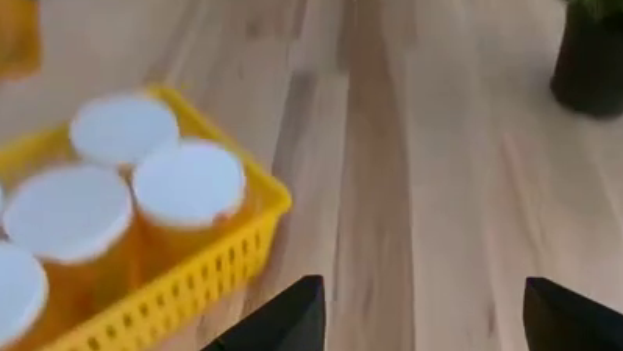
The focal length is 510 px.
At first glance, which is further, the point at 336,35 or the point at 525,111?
the point at 336,35

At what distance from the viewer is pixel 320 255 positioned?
280 mm

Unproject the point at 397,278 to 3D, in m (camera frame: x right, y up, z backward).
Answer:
(0.047, -0.056, -0.269)

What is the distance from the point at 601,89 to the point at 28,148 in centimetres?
35.5

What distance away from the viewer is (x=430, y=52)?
1.385 feet

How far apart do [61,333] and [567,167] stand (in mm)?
305

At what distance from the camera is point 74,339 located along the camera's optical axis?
186 millimetres

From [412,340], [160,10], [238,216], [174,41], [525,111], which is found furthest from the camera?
[160,10]

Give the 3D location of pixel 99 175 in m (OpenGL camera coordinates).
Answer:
(-0.087, -0.001, -0.226)

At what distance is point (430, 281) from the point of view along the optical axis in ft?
0.876

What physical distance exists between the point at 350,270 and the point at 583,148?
0.200m

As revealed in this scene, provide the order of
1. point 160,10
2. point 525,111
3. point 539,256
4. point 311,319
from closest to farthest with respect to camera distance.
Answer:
1. point 311,319
2. point 539,256
3. point 525,111
4. point 160,10

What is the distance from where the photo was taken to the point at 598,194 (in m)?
0.313

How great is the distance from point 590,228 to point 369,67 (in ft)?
0.674

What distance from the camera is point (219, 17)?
44.8 cm

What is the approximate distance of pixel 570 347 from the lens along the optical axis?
77 millimetres

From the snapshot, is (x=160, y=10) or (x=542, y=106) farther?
(x=160, y=10)

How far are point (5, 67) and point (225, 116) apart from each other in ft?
0.580

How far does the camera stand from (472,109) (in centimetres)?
37.1

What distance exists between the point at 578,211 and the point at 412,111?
0.134 metres

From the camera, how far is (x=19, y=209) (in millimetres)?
213

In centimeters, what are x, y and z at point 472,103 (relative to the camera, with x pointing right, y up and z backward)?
(12.2, 5.5, -37.7)

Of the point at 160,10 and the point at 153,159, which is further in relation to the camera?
the point at 160,10
